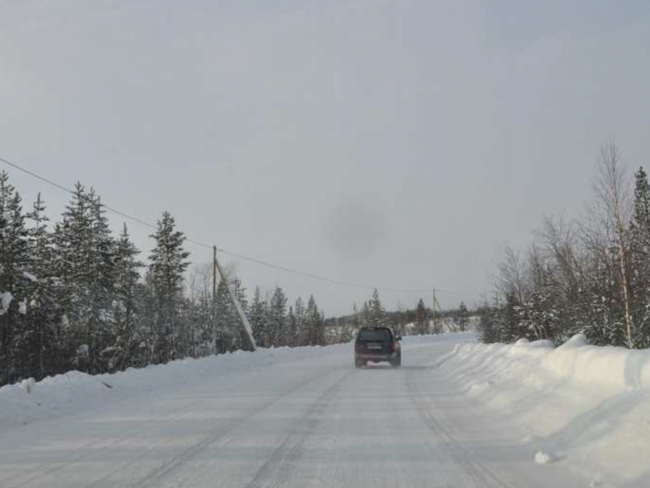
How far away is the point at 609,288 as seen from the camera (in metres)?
25.4

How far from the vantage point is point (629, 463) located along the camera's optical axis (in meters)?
5.65

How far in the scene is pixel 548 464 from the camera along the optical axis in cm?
610

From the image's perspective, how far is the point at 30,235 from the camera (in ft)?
132

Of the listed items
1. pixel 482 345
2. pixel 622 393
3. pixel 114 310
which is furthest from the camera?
pixel 114 310

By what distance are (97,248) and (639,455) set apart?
46.2 meters

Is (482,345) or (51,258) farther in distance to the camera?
(51,258)

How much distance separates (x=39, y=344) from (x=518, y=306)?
34.3m

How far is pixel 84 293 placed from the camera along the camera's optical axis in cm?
4330

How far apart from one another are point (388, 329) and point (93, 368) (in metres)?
24.1

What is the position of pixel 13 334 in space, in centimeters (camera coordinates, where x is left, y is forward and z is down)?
(2038, 3686, 595)

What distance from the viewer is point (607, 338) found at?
81.5 ft

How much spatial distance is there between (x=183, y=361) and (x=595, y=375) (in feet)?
50.7

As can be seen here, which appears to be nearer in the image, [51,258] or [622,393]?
[622,393]

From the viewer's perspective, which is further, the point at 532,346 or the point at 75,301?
the point at 75,301

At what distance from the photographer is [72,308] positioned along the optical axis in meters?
41.3

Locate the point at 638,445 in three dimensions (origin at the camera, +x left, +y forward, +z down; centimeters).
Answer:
(-349, 598, 224)

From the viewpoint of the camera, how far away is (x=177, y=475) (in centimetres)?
571

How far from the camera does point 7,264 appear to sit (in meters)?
35.4

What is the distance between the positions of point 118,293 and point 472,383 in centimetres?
3721

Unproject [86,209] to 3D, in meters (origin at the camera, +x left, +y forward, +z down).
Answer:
(20.51, 48.16, -3.01)

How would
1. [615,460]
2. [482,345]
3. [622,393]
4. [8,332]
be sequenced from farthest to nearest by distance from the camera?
[8,332]
[482,345]
[622,393]
[615,460]

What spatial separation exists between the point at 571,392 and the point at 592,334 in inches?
734
